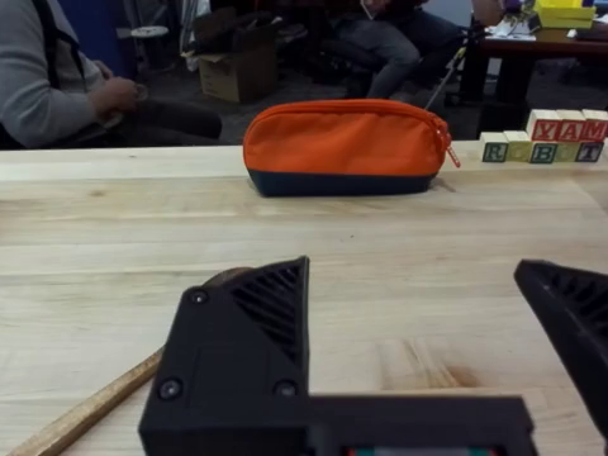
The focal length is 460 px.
<question>Straight-line distance, point [43, 138] to point [189, 123]?
A. 389 millimeters
B. 1032 millimeters
C. 634 millimeters</question>
<answer>A</answer>
<question>If I'm looking through this camera, how far away is point [550, 223]?
A. 804 millimeters
B. 305 millimeters
C. 1307 millimeters
D. 495 millimeters</question>
<answer>D</answer>
<question>What's the straight distance from point [395, 46] over to point [507, 20]?
A. 1317 millimeters
B. 515 millimeters
C. 824 millimeters
D. 2105 millimeters</question>
<answer>C</answer>
<question>Estimate depth: point [395, 46].
A. 2276 millimeters
B. 4192 millimeters</question>
<answer>A</answer>
<question>What's the z-distance of point [508, 242] from the camera?
A. 470 millimeters
B. 1012 millimeters
C. 219 millimeters
D. 2175 millimeters</question>
<answer>A</answer>
<question>i need the depth for point [507, 20]
A. 2565 millimeters
B. 4358 millimeters
C. 1510 millimeters
D. 7402 millimeters</question>
<answer>C</answer>
